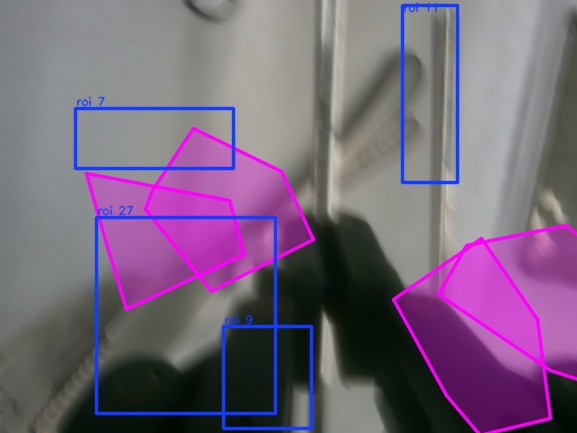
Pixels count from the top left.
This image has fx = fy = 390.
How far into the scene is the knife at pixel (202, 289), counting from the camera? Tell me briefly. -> I'd estimate 135 mm.
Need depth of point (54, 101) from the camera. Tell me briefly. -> 124 mm or so.
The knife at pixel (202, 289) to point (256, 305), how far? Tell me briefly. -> roughly 71 mm
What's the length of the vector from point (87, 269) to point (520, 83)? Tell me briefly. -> It's about 220 mm.
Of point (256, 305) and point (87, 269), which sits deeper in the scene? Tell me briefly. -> Point (87, 269), it's more distant.
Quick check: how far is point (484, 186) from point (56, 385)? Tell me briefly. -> roughly 204 mm
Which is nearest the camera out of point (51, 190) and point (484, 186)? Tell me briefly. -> That's point (51, 190).
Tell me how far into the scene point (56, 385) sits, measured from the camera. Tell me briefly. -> Point (56, 385) sits about 128 mm away.
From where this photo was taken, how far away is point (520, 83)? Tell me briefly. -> Close to 204 mm.
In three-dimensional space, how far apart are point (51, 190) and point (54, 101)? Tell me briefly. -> Around 28 mm, point to point.
